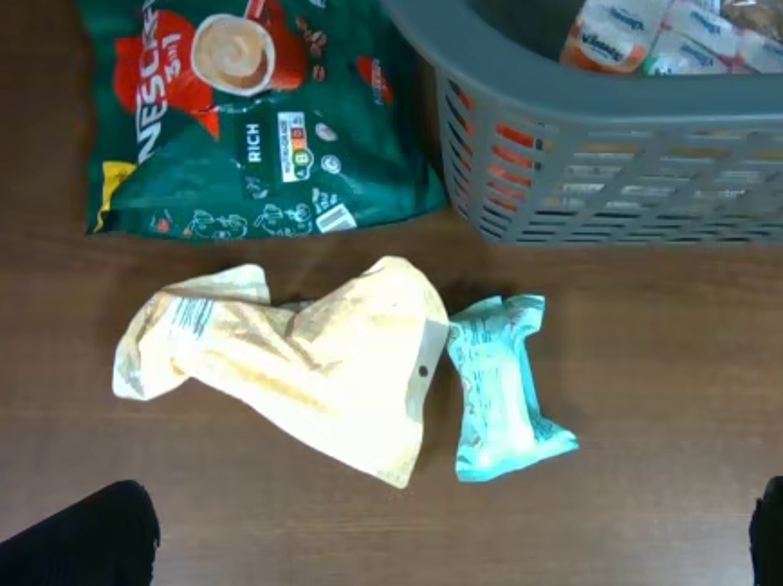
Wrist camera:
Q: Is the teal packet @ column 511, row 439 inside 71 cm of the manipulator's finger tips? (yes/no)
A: yes
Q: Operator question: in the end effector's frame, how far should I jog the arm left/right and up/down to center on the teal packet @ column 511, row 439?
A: 2.3 cm to the right, 17.0 cm down
